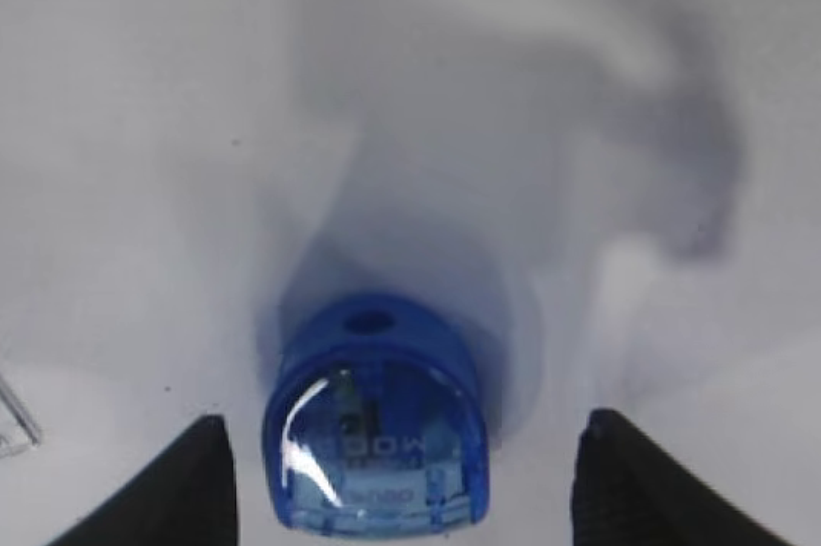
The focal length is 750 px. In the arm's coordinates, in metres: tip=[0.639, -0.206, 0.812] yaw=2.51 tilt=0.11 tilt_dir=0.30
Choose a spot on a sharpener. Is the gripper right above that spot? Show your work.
Sharpener: at (376, 437)
Where the gripper would land: (399, 434)
Error right in the picture ≈ -0.003 m
Error up in the picture ≈ 0.002 m
Picture right, in the arm's axes = (cos(yaw), sin(yaw)) = (cos(2.51), sin(2.51)) = (-0.807, 0.590)
Picture up, in the arm's axes = (-sin(yaw), cos(yaw)) = (-0.590, -0.807)
Move = error right * picture right + error up * picture up = -0.003 * (-0.807, 0.590) + 0.002 * (-0.590, -0.807) = (0.001, -0.003) m
Target = tip + move = (0.639, -0.206) + (0.001, -0.003) = (0.640, -0.209) m
Distance to move = sqrt(0.001^2 + (-0.003)^2) = 0.003 m
Lined up (within 0.02 m)? 0.003 < 0.02, so yes
